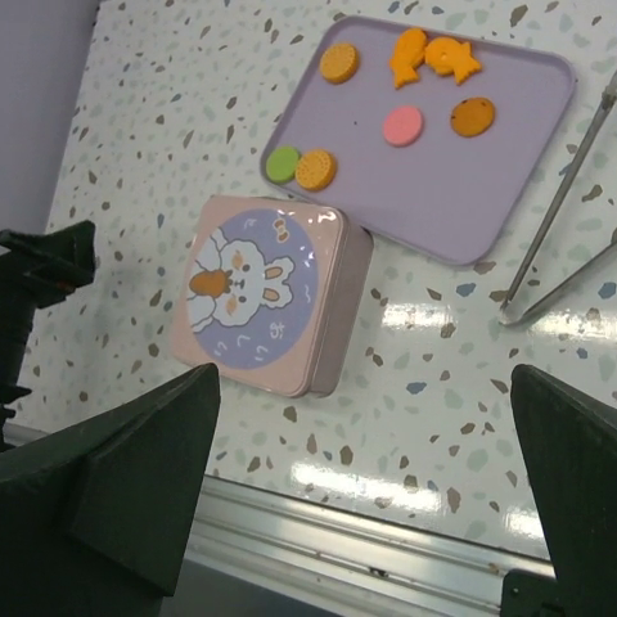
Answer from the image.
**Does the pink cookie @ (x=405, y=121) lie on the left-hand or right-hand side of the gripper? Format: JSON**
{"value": "right"}

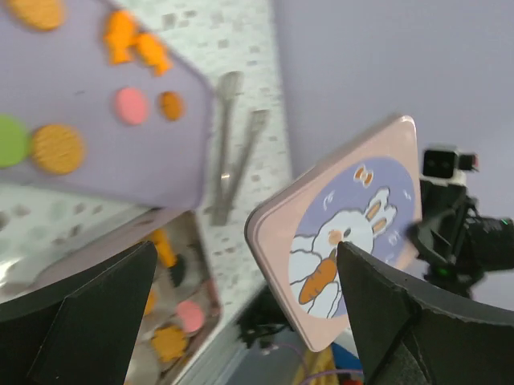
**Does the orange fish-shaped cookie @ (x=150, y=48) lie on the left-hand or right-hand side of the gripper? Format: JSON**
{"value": "left"}

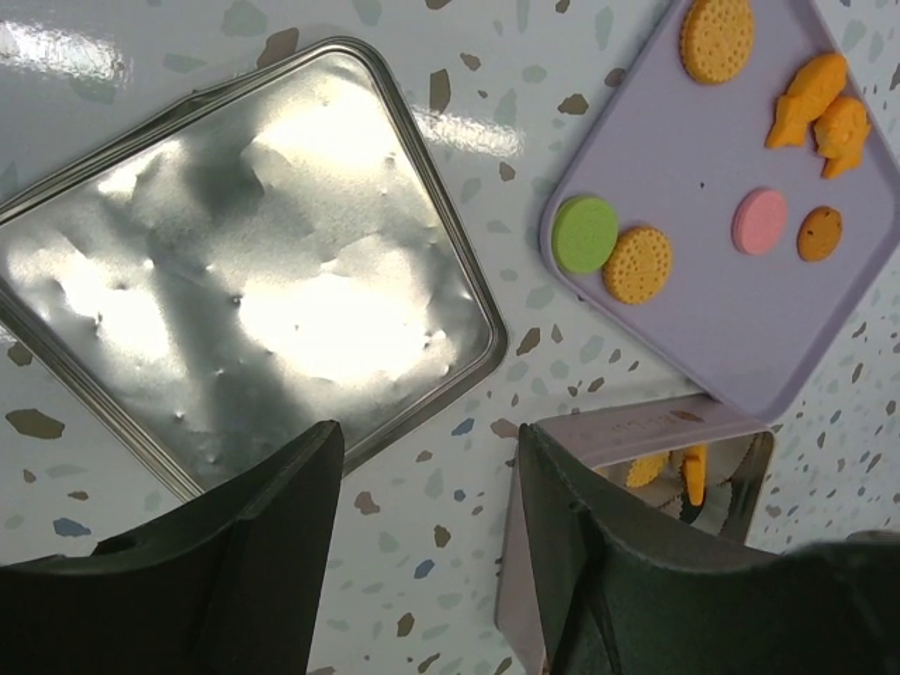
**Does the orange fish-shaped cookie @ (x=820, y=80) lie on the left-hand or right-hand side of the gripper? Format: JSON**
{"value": "right"}

